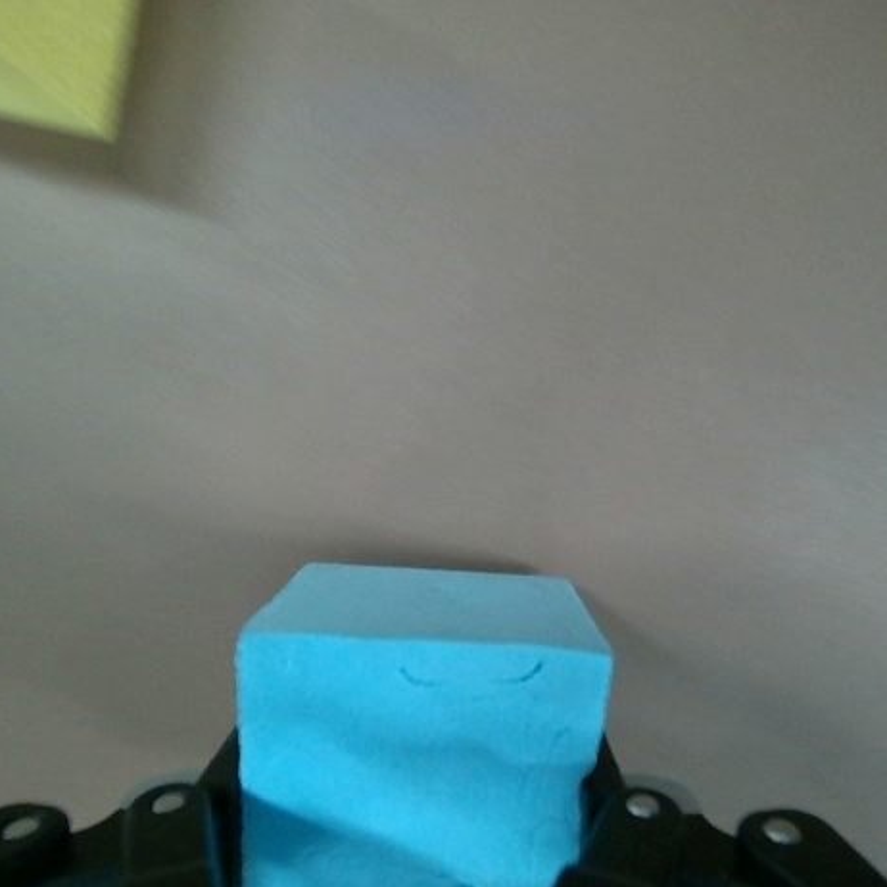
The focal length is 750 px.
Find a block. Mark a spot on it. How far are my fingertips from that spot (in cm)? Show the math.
Where the fingertips would meet: at (428, 734), depth ≈ 16.4 cm
Block: at (423, 705), depth ≈ 11.6 cm
Ahead = object depth - fingertip depth = 11.6 - 16.4 = -4.8 cm
Right of the fingertips ≈ 0.2 cm
Down from the fingertips ≈ -2.2 cm
Distance = sqrt(ahead^2 + right^2 + down^2) = sqrt((-4.8)^2 + 0.2^2 + (-2.2)^2) = 5.3 cm
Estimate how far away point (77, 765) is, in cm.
18.6
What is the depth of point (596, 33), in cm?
17.8
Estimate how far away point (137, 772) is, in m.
0.186
